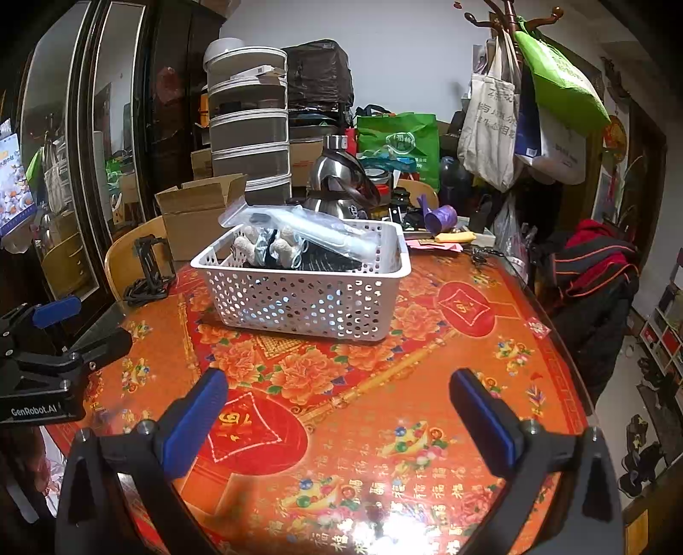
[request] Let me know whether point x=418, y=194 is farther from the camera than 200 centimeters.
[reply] no
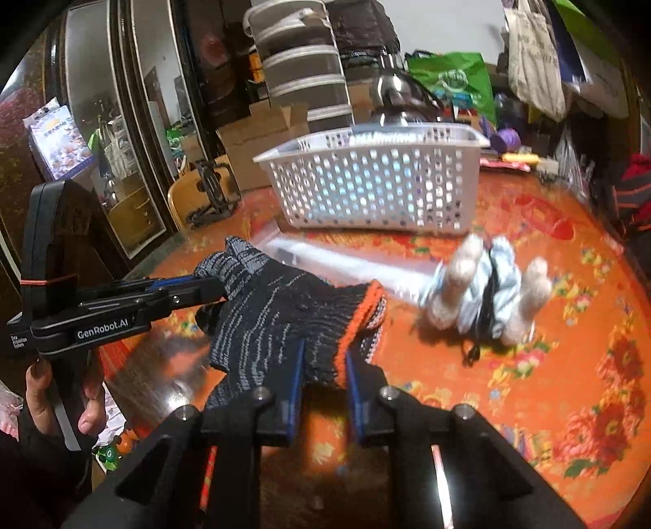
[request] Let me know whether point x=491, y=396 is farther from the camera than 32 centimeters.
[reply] no
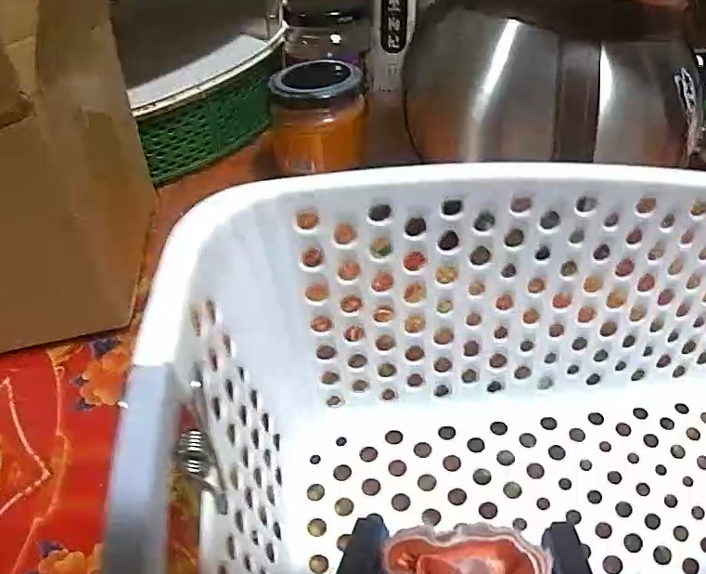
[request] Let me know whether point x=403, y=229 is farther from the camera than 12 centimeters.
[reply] yes
